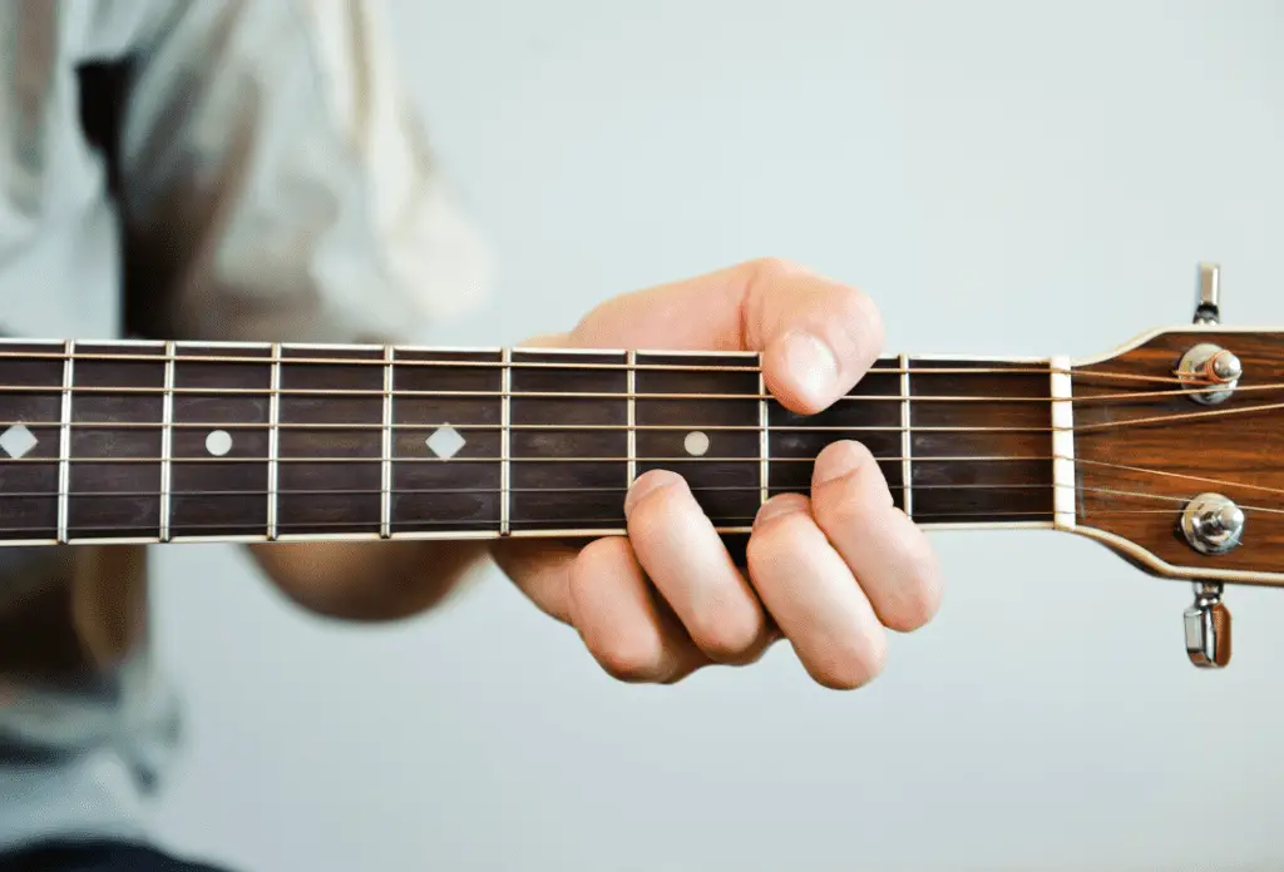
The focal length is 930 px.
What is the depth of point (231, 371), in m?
0.218
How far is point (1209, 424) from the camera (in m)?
0.237
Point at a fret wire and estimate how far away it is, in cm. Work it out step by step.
Position in the image: (65, 442)
Edge pixels: (60, 540), (68, 340)
Span in pixels = √((68 − 60)² + (540 − 340)²) = 200 px
Real span ≈ 4.6 cm
Depth = focal length × real span / span in pixels = 930 × 4.6 / 200 = 21.4 cm
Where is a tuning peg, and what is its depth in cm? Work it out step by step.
Position in the image: (1209, 629)
Edge pixels: (1208, 583), (1210, 668)
Span in pixels = √((1210 − 1208)² + (668 − 583)²) = 85 px
Real span ≈ 2.1 cm
Depth = focal length × real span / span in pixels = 930 × 2.1 / 85 = 23.0 cm
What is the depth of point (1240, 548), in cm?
23.3
